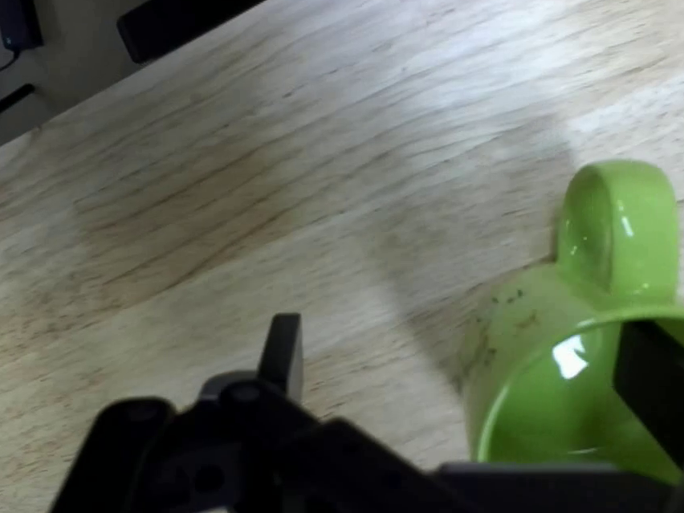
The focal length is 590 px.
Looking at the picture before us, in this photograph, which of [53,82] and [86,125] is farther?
[53,82]

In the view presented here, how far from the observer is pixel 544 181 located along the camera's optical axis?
23.0 centimetres

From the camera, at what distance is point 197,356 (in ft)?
0.860

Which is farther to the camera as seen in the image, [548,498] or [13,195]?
[13,195]

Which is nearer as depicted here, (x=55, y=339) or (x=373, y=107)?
(x=373, y=107)

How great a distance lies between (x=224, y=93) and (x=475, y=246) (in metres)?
0.120

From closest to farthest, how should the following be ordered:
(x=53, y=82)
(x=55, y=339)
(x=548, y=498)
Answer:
1. (x=548, y=498)
2. (x=55, y=339)
3. (x=53, y=82)

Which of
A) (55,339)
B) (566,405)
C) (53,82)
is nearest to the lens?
(566,405)

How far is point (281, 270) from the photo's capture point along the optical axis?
0.251 m

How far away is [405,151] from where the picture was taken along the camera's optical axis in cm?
23.7

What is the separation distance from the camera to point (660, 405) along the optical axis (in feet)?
0.449

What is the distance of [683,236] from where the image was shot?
8.86 inches

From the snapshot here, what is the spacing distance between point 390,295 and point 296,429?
0.150 metres

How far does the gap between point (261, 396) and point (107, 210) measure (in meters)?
0.176

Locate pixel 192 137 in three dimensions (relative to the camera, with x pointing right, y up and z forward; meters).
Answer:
(-0.063, 0.050, 0.249)

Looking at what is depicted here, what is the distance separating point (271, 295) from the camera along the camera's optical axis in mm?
253

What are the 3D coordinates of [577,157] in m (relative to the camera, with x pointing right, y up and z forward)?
(0.091, 0.038, 0.227)

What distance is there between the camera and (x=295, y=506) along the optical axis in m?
0.096

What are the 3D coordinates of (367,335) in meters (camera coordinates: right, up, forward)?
(0.011, -0.034, 0.249)

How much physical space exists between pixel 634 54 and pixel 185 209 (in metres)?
0.188

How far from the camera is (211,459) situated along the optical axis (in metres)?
0.112

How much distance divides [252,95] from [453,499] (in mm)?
199

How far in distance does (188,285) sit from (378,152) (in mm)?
101
